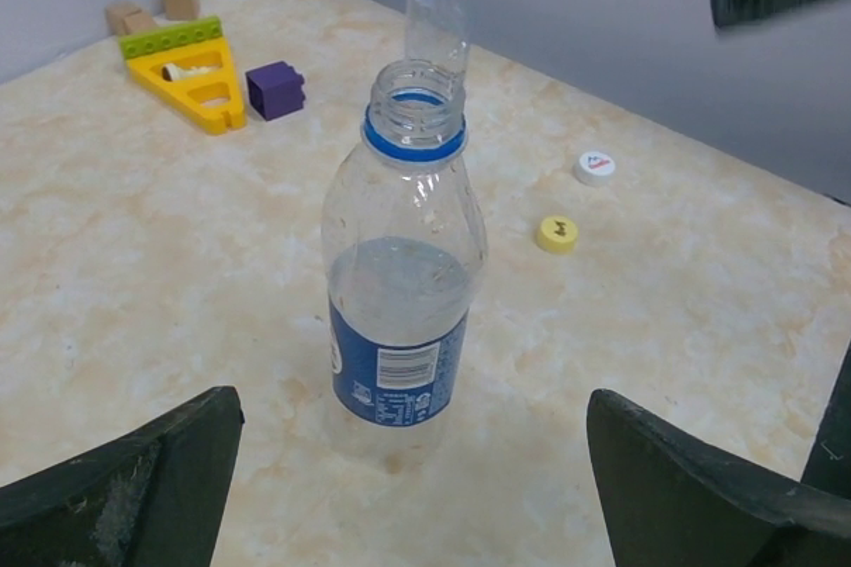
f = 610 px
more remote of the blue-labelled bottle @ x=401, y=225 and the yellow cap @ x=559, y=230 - The yellow cap
